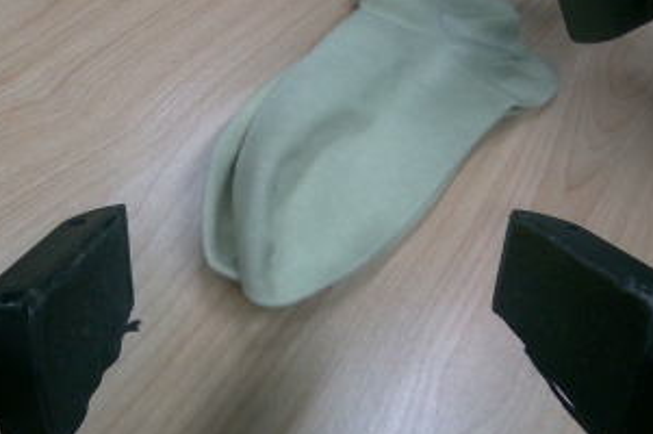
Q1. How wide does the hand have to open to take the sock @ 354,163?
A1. It's about 0.075 m across.

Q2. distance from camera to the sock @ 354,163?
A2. About 0.177 m from the camera.

